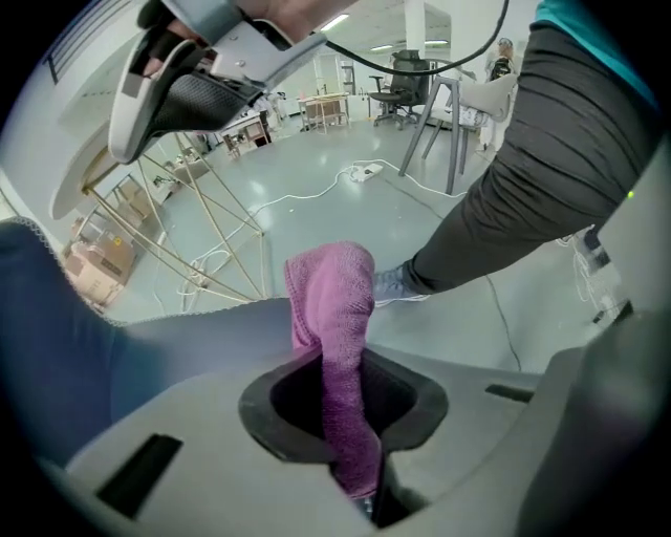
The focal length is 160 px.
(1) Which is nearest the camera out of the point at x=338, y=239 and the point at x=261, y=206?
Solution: point at x=338, y=239
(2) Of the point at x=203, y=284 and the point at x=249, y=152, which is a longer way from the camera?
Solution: point at x=249, y=152
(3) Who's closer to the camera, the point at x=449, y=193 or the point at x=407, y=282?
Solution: point at x=407, y=282
